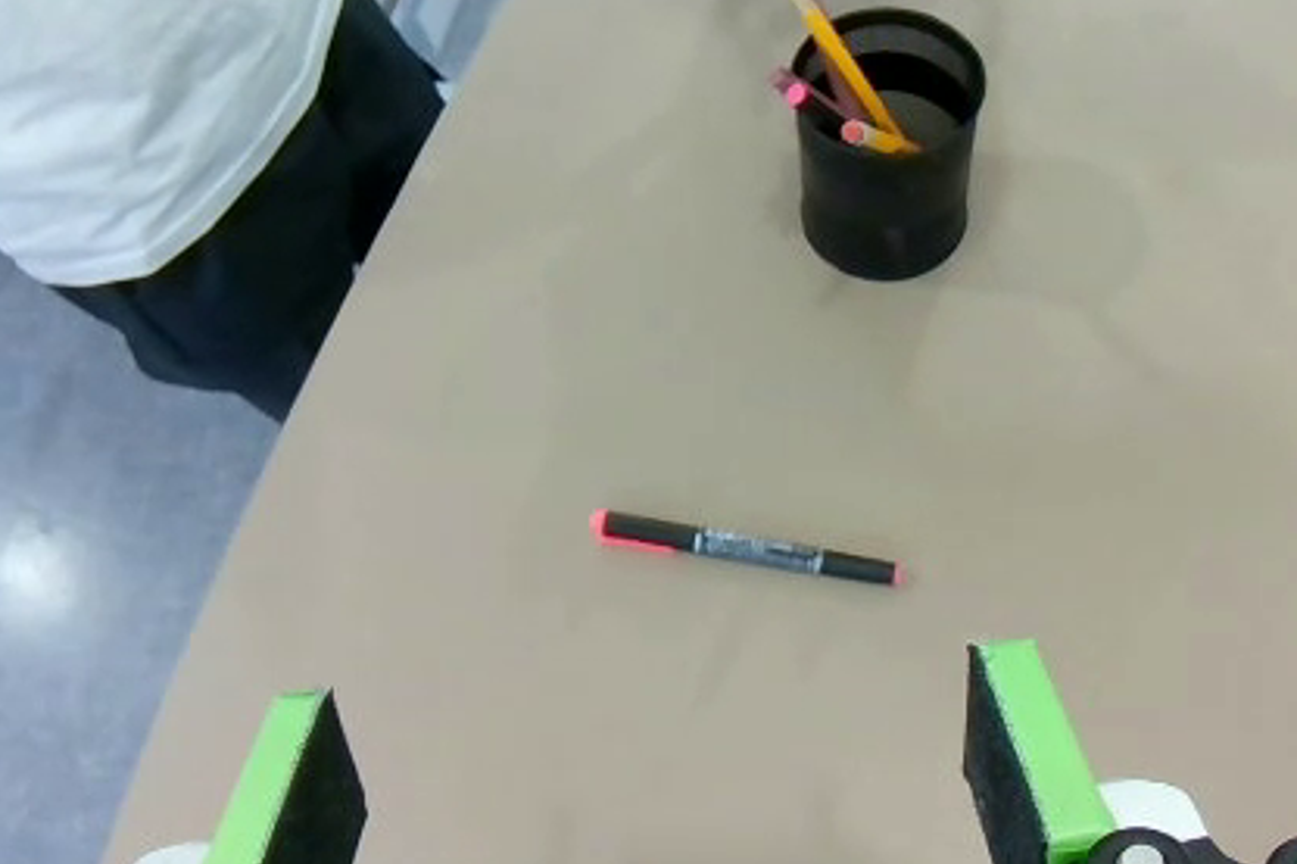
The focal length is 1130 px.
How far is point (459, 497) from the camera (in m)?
0.519
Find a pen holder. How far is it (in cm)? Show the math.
Pixel: (883, 216)
Edge pixels: (870, 279), (903, 10)
Size in pixels = √((903 - 870)² + (279 - 10)²) = 271 px
Physical size ≈ 12.7 cm
Depth = focal length × physical size / size in pixels = 1130 × 12.7 / 271 = 53.0 cm
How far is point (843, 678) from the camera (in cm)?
45.4
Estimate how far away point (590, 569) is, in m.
0.494
